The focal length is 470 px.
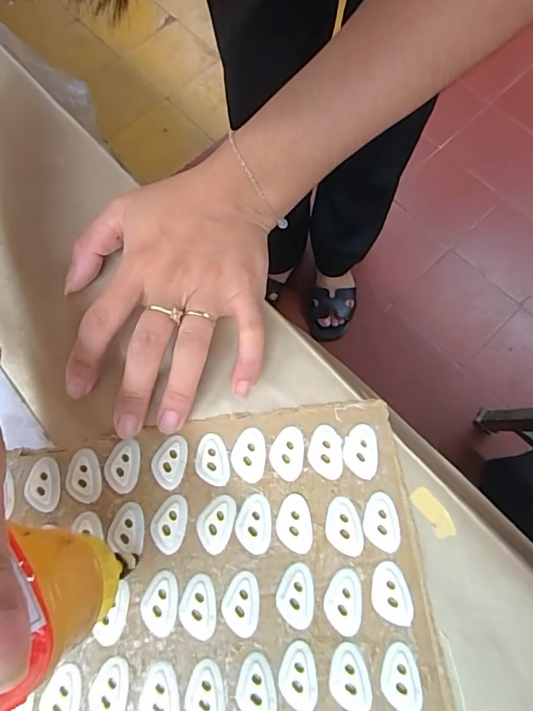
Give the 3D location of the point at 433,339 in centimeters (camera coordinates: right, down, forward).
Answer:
(36.8, -3.9, 103.6)

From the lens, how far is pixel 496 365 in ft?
3.27

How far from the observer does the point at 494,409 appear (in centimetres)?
95.1

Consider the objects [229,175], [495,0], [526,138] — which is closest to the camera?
[495,0]

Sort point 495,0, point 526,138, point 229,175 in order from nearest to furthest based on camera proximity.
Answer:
point 495,0, point 229,175, point 526,138

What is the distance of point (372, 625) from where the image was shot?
0.23 m

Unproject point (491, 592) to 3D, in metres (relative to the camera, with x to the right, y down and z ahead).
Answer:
(0.107, 0.111, 0.232)

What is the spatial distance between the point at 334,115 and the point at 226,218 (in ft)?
0.26

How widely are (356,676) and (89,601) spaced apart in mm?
124

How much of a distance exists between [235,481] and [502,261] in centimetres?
102.0

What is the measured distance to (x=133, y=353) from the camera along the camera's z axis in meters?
0.24

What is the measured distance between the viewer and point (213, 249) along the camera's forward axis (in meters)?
0.26

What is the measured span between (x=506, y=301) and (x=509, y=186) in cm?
30.8

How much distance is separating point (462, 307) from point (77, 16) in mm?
1229

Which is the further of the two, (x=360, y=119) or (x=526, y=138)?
(x=526, y=138)

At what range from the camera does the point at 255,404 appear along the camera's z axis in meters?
0.26

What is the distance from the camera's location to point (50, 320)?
28.0 centimetres

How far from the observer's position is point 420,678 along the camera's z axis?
0.22 meters

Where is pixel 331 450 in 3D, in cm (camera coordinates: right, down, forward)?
(3.4, 4.8, 24.9)

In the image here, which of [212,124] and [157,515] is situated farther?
[212,124]

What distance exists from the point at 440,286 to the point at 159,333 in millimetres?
955

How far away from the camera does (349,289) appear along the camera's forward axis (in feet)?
3.35
